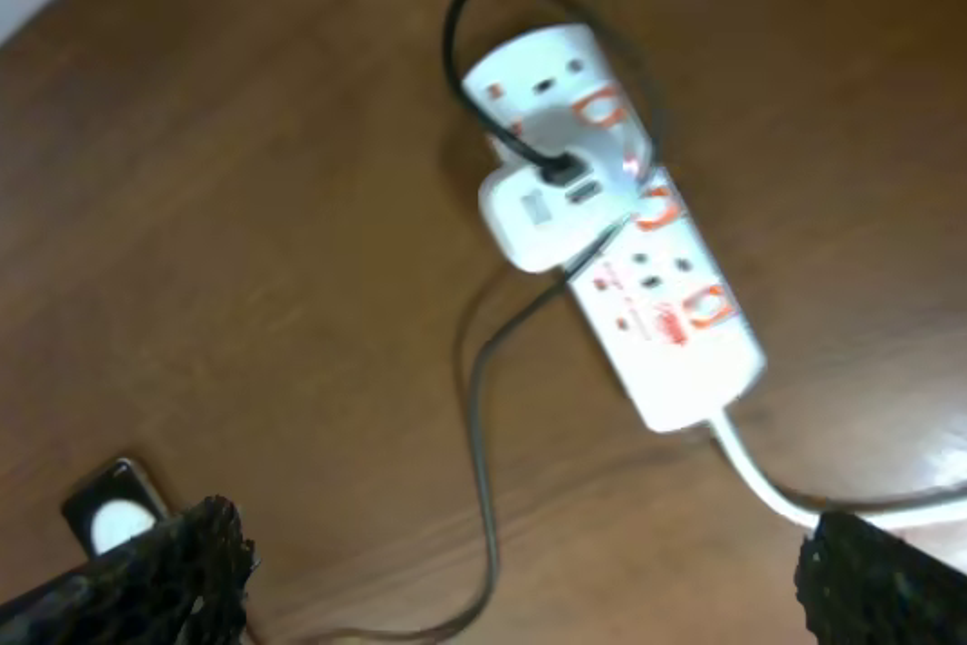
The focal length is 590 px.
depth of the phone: 0.384 metres
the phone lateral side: left
